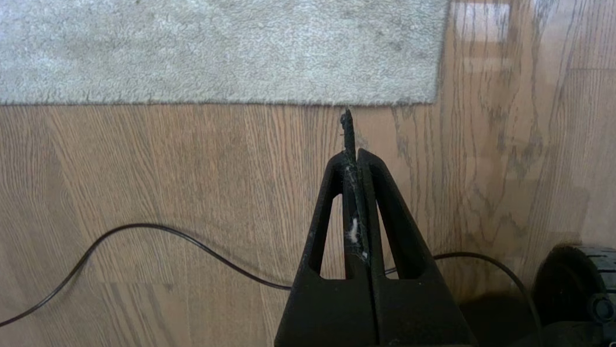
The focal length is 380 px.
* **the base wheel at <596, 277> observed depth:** 16.5 inches
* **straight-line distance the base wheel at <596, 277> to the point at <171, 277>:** 22.1 inches
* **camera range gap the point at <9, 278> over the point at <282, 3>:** 7.8 inches
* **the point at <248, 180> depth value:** 19.8 inches
